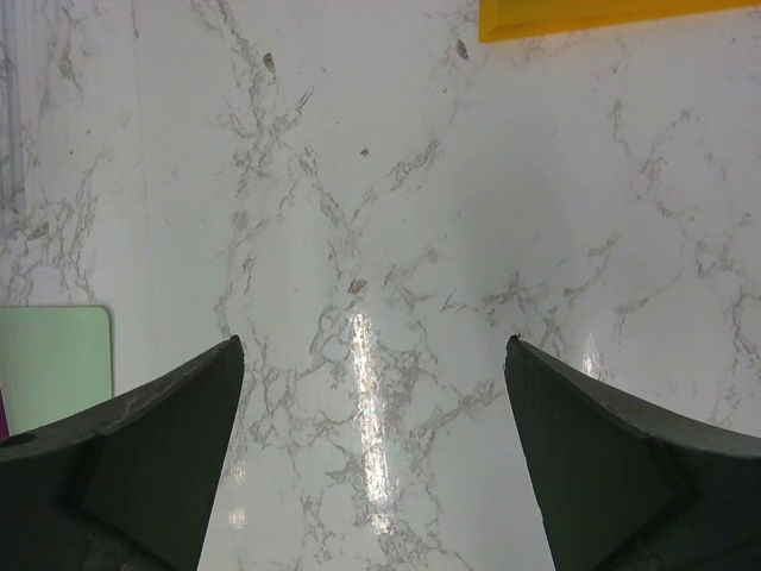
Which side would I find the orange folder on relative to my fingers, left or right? right
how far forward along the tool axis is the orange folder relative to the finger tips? ~193 millimeters
